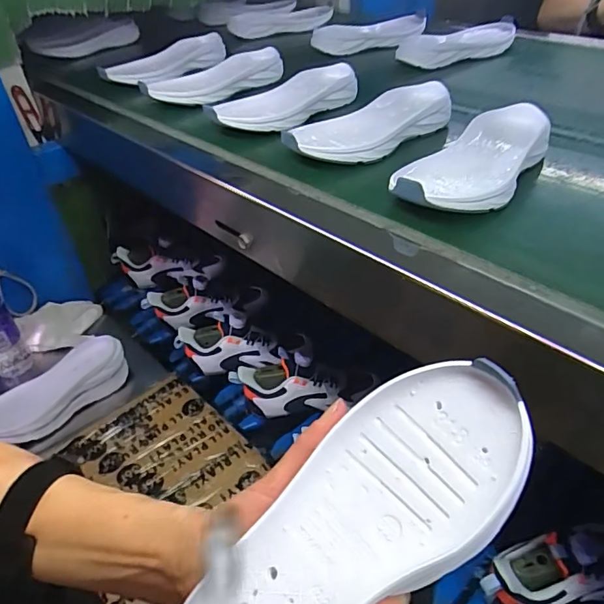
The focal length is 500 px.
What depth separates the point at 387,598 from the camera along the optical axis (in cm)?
23.2

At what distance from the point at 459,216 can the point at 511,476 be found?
25.0 cm

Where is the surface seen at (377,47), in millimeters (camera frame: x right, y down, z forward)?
(128, -434, 855)

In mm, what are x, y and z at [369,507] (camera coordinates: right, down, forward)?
(35, 105, 258)

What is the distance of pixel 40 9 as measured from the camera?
75.7 cm

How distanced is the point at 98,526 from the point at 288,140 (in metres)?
0.380

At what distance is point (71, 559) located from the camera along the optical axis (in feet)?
0.949

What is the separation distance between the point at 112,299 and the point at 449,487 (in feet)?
3.042

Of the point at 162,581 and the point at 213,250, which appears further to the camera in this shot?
the point at 213,250

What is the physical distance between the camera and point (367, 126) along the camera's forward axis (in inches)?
22.38

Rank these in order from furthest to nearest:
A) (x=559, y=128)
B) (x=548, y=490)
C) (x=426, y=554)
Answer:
1. (x=548, y=490)
2. (x=559, y=128)
3. (x=426, y=554)

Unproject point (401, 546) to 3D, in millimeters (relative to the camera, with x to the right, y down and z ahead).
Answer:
(48, 118, 241)

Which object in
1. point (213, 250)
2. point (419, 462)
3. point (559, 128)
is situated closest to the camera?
point (419, 462)

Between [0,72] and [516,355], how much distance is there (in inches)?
32.80

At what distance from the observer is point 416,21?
888 mm

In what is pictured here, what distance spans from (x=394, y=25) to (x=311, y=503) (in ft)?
2.958

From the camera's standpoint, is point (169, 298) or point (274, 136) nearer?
point (274, 136)

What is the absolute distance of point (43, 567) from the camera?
29.3cm

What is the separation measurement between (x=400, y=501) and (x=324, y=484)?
0.135ft

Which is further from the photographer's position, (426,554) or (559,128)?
(559,128)

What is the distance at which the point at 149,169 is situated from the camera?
0.629 metres

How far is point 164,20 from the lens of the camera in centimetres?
102.5

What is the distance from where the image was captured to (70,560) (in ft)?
0.951
